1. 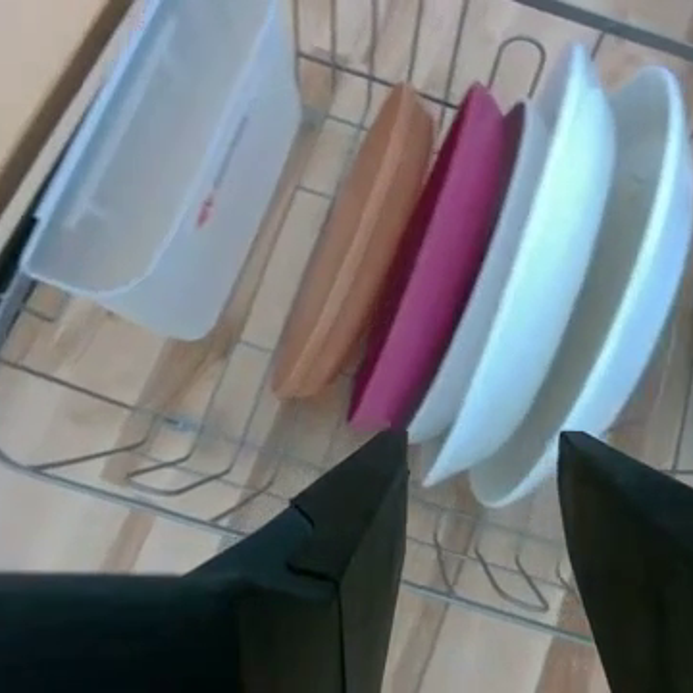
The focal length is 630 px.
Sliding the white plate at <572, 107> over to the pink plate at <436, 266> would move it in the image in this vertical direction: down.
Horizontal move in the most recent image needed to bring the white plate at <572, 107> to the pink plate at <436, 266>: left.
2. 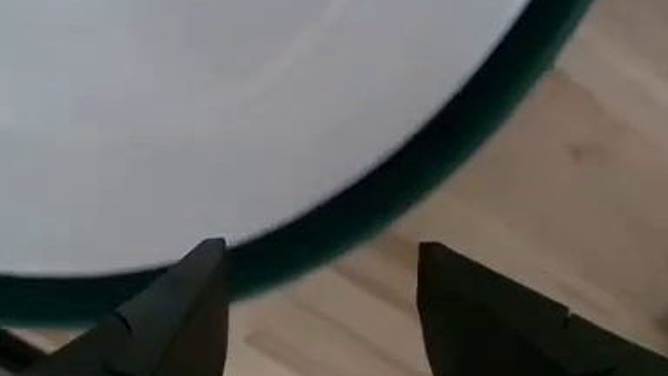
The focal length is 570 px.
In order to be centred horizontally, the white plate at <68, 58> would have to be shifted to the right.
